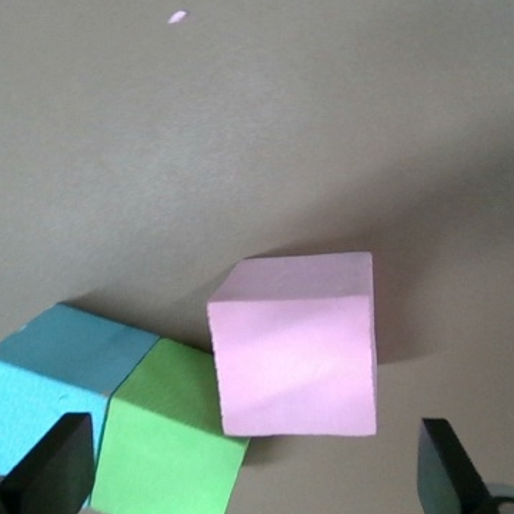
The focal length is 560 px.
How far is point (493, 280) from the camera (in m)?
0.260
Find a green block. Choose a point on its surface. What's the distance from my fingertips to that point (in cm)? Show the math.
Where the fingertips would meet: at (256, 446), depth ≈ 16.4 cm
Green block: at (166, 444), depth ≈ 23.4 cm
Forward = object depth - fingertip depth = 23.4 - 16.4 = 7.0 cm
Right of the fingertips ≈ -4.3 cm
Down from the fingertips ≈ 2.6 cm
Straight-line distance = √(forward² + right² + down²) = √(7.0² + (-4.3)² + 2.6²) = 8.6 cm
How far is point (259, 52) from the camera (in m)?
0.247
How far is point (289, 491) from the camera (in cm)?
30.3
